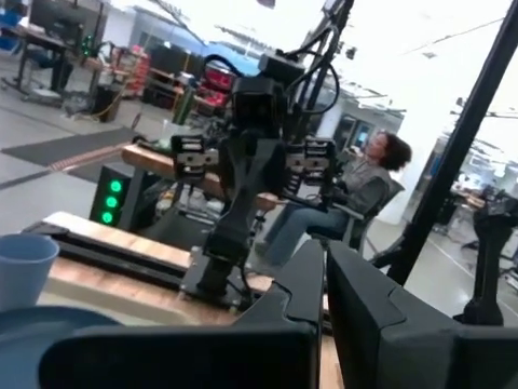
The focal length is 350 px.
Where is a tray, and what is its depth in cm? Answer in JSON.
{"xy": [64, 293], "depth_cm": 57.8}
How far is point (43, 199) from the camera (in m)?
2.616
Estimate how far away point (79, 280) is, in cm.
63.2
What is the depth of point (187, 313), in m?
0.625
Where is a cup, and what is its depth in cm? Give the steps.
Position in the image: (21, 253)
Edge pixels: (22, 233), (22, 307)
Apparent span = 307 - 233 = 74 px
Physical span ~ 10.4 cm
Distance = focal length * physical span / apparent span = 350 * 10.4 / 74 = 49.2 cm
